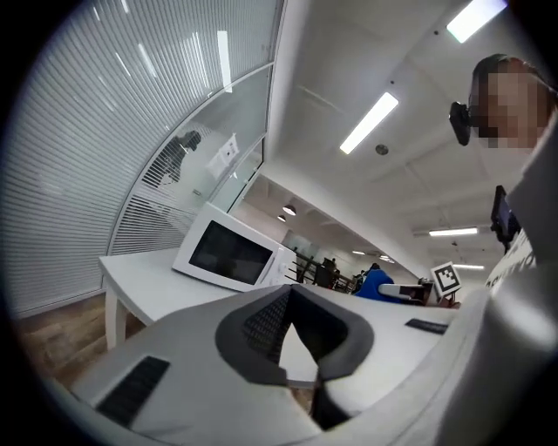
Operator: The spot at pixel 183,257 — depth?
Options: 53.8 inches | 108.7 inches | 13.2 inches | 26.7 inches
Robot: 13.2 inches
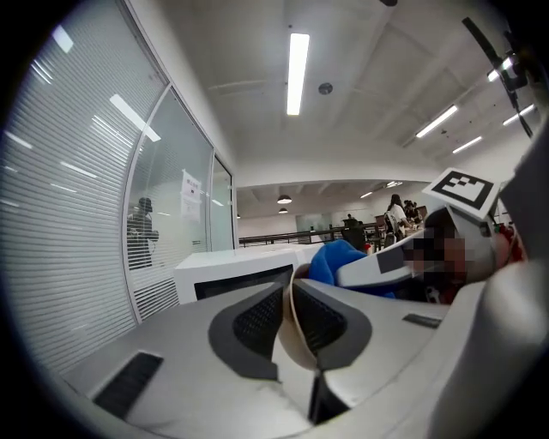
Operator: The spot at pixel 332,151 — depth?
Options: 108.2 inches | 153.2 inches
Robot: 108.2 inches
